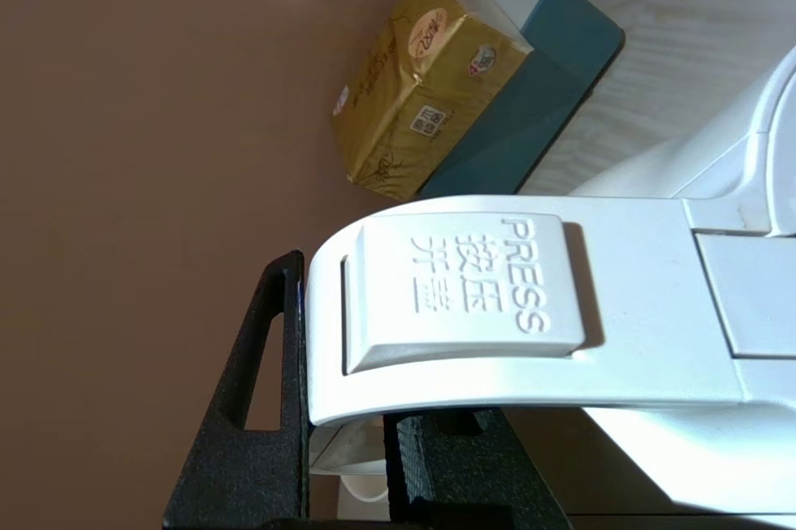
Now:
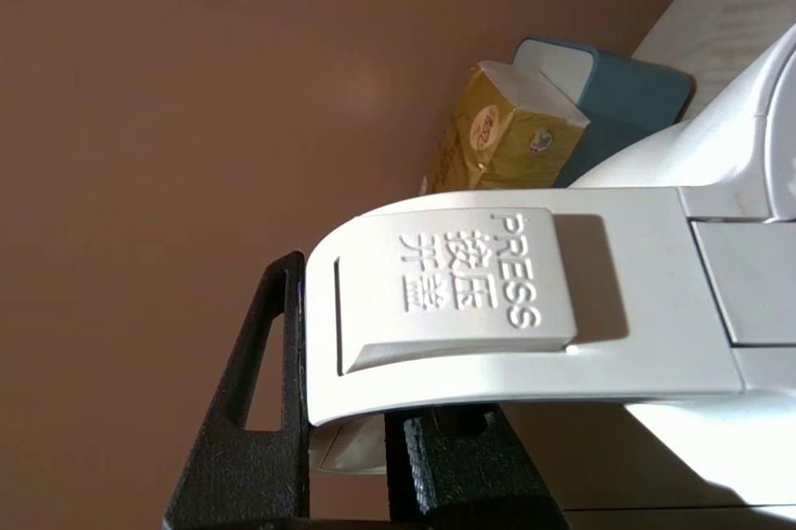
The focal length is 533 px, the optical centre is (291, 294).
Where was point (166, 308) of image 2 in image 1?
[22, 190]
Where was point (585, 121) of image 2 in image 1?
[528, 47]
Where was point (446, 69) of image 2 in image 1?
out of view
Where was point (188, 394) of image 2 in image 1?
[42, 298]
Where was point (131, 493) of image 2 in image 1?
out of view
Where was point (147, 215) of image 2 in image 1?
[7, 66]
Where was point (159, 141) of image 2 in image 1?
out of view
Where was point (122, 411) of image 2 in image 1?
out of view
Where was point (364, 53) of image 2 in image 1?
out of view
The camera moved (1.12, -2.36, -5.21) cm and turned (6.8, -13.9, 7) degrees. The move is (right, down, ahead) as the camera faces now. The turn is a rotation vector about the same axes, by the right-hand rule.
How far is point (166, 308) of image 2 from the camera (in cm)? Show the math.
In image 1: (22, 190)
Lens distortion: small
With the camera's turn undone = (22, 190) rotated by (-6.8, 13.9, -7) degrees = (165, 283)
Disparity in y = 283 - 308 = -25 px
Pixels from centre = 283 - 294 = -11 px
Depth = (focal length * move down - pixels from centre * move ahead) / disparity = (533 * (-2.36) - (-11) * (-5.21)) / (-25) = (-1257.88 - 57.31) / (-25) = -1315.19 / (-25) = 52.6 cm
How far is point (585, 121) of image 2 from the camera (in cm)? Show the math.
In image 1: (528, 47)
Lens distortion: small
With the camera's turn undone = (528, 47) rotated by (-6.8, 13.9, -7) degrees = (653, 54)
Disparity in x = 653 - 585 = 68 px
Pixels from centre = 653 - 291 = 362 px
Depth = (focal length * move right - pixels from centre * move ahead) / disparity = (533 * 1.12 - 362 * (-5.21)) / 68 = (596.96 - (-1886.02)) / 68 = 2482.98 / 68 = 36.5 cm
